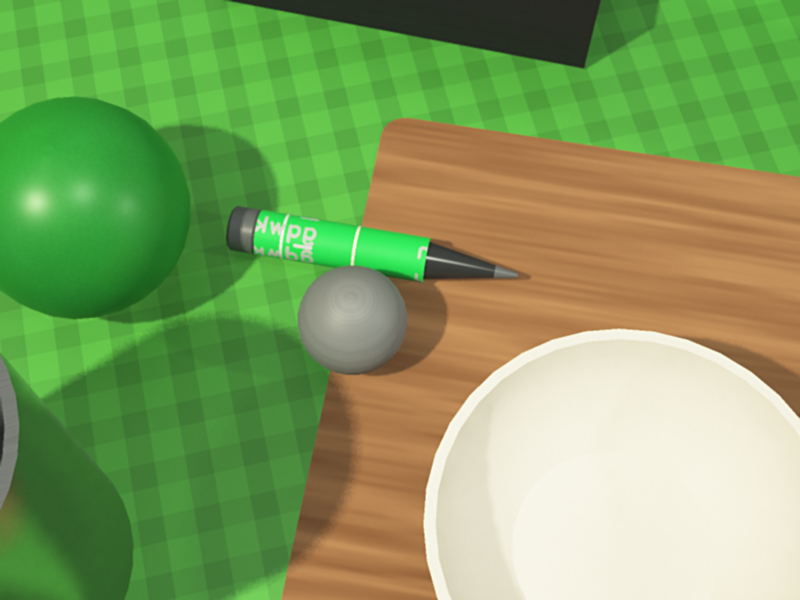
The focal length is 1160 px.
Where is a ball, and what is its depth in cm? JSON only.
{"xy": [352, 320], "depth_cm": 33.8}
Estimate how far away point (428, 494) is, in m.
0.312
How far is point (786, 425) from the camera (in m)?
0.322
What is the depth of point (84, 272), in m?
0.327
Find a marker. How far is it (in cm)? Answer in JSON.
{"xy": [351, 247], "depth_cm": 36.8}
